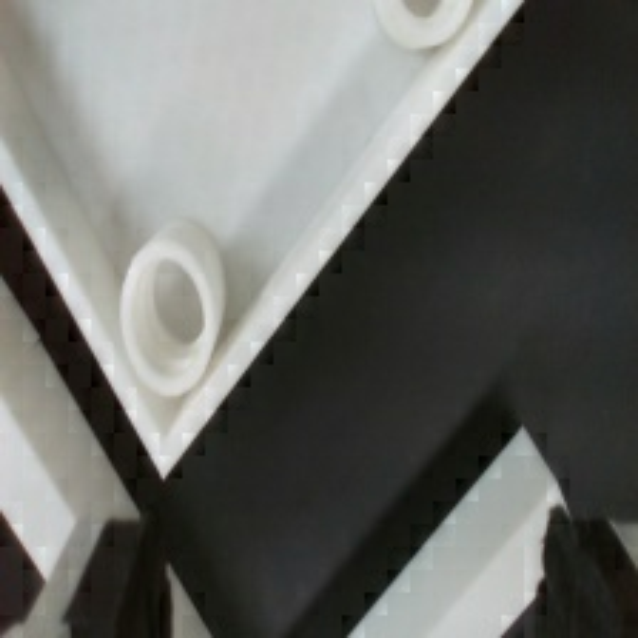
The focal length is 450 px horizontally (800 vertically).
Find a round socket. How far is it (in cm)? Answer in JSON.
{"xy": [172, 300], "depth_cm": 18.8}
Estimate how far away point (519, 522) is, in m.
0.19
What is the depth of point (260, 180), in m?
0.18
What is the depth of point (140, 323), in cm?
17.0
